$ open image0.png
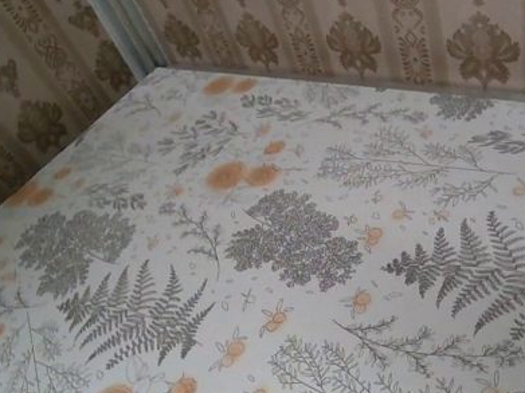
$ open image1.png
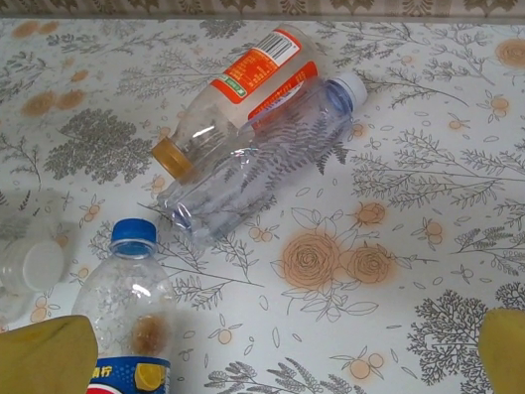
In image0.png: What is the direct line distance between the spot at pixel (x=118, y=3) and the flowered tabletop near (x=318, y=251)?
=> Between the spot at pixel (x=118, y=3) and the flowered tabletop near (x=318, y=251), the distance is 0.519 m.
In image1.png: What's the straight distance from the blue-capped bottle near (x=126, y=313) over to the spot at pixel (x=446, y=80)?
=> The distance separating the blue-capped bottle near (x=126, y=313) and the spot at pixel (x=446, y=80) is roughly 0.316 m.
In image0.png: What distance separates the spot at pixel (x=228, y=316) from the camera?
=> Along the camera's viewing axis, the spot at pixel (x=228, y=316) is 0.387 m out.
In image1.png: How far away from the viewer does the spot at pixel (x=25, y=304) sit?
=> The spot at pixel (x=25, y=304) lies at roughly 0.308 m from the camera.
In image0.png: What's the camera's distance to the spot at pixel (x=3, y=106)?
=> The camera's distance to the spot at pixel (x=3, y=106) comes out to 0.690 m.
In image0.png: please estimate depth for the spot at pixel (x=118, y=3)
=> The depth of the spot at pixel (x=118, y=3) is 0.749 m.
